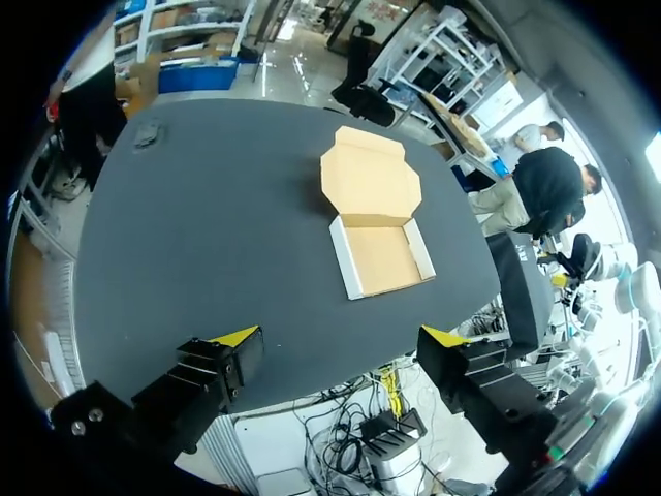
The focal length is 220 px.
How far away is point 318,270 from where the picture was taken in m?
0.366

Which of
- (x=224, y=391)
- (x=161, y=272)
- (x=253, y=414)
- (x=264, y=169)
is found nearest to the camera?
(x=224, y=391)

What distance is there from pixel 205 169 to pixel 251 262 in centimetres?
21.3

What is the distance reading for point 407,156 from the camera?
2.222 feet

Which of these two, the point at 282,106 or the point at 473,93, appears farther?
the point at 473,93

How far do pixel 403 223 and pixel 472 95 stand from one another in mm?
3802

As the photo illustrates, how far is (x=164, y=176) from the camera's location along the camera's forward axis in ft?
0.952

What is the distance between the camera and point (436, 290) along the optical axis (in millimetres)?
480

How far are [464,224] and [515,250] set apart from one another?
61.2cm

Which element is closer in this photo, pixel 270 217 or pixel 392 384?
pixel 270 217

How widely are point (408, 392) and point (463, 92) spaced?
3.894m

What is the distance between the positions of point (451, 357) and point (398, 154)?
0.478m

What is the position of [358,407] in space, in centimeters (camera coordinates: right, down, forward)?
(9.5, 76.8, 90.2)

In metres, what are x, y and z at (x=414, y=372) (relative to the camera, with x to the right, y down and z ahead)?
(0.485, 0.762, 1.213)

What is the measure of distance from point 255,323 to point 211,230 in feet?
0.537

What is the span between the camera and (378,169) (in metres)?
0.422

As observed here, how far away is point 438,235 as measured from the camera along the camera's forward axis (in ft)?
1.868

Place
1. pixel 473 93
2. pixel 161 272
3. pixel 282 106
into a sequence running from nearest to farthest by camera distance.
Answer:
pixel 161 272 → pixel 282 106 → pixel 473 93

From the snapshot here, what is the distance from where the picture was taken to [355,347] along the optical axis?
34.1 cm

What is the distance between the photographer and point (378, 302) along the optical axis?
39.5 centimetres

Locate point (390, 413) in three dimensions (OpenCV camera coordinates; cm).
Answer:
(28.0, 87.6, 94.7)

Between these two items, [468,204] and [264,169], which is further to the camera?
[468,204]

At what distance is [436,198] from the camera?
648 millimetres
